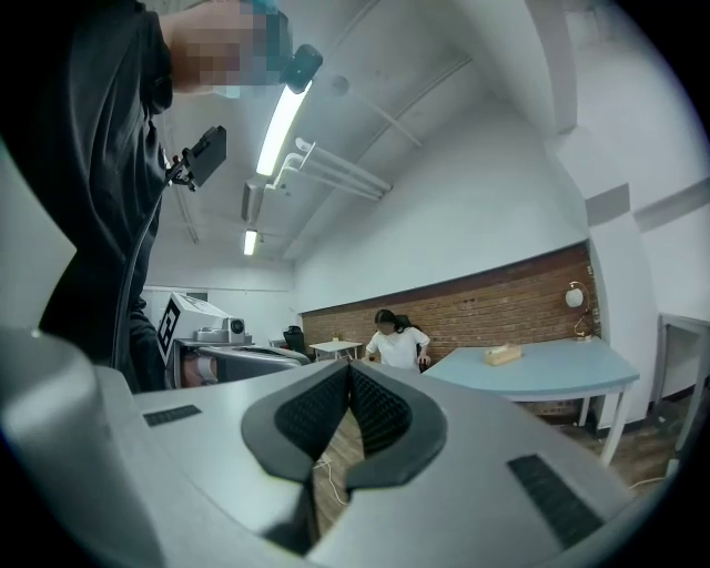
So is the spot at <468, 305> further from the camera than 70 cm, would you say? yes
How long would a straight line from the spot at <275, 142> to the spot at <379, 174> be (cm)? 155.5 cm
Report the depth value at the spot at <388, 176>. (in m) 2.157 m
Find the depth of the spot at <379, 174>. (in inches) 90.3 in
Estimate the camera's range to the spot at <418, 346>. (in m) 1.563 m
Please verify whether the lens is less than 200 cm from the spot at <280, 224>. no
